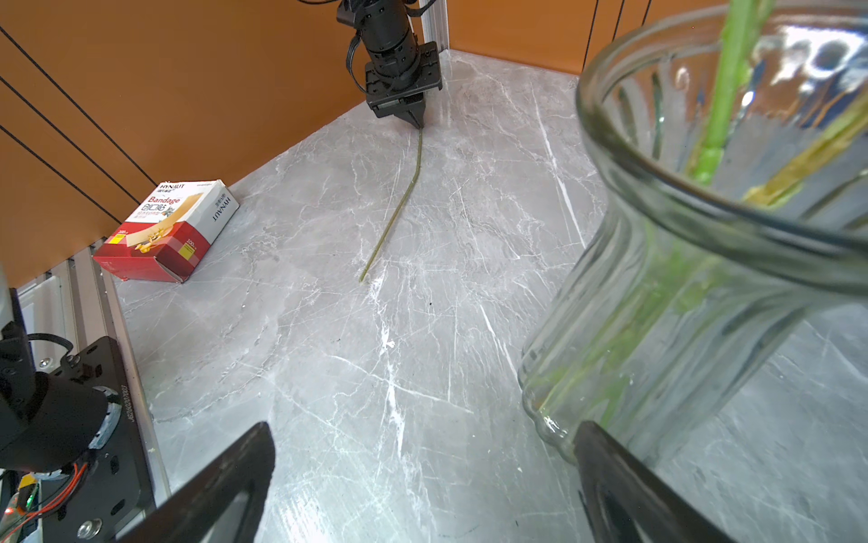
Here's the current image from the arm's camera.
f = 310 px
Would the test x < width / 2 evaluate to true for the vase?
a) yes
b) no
b)
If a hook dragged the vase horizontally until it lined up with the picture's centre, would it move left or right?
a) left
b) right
a)
